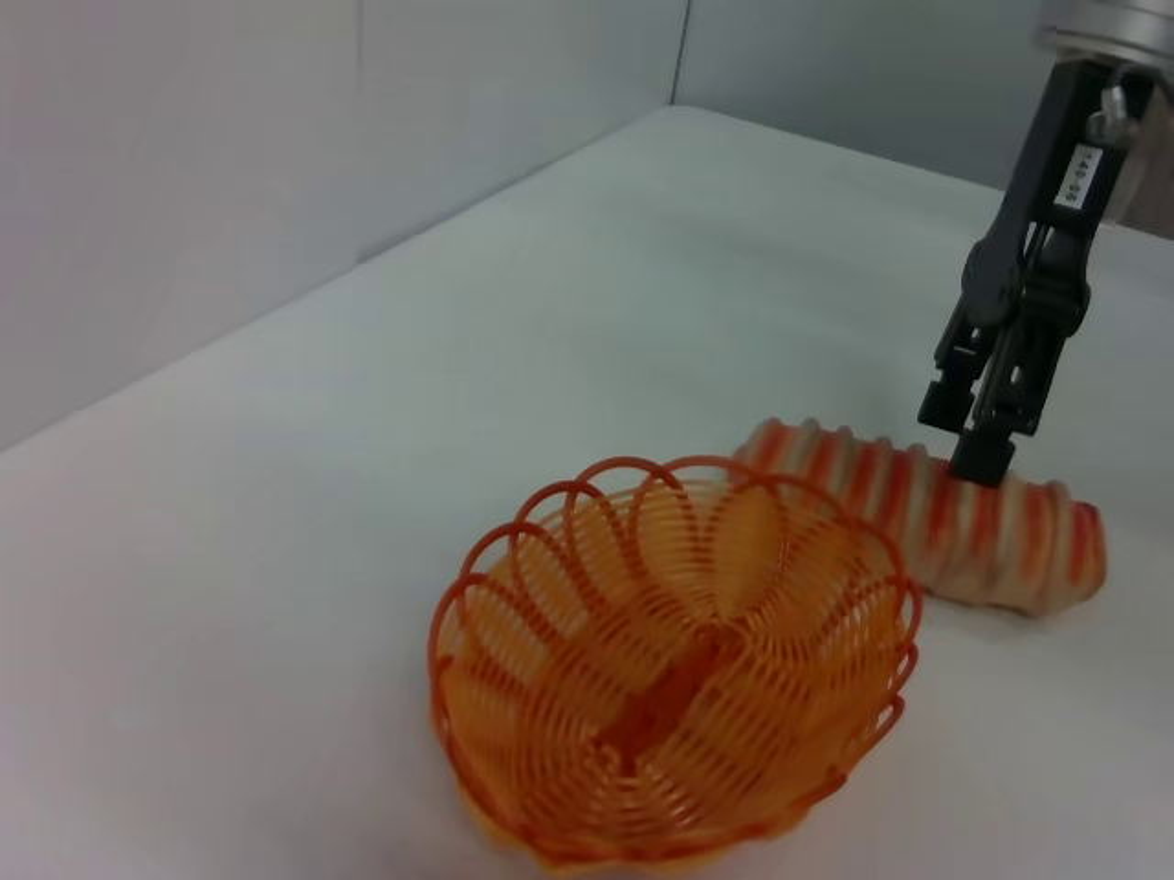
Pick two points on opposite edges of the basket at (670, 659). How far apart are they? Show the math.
Real size ≈ 14.4 cm
Edges: (430, 671), (915, 653)
Apparent size = √((915 − 430)² + (671 − 653)²) = 485 px
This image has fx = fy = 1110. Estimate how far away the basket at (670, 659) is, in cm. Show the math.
Depth = focal length × real size / apparent size = 1110 × 14.4 / 485 = 33.0 cm
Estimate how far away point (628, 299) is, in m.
0.598
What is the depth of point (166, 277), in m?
0.476
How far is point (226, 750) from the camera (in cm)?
33.2
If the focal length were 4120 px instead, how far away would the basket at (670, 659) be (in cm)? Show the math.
Depth = focal length × real size / apparent size = 4120 × 14.4 / 485 = 122.3 cm
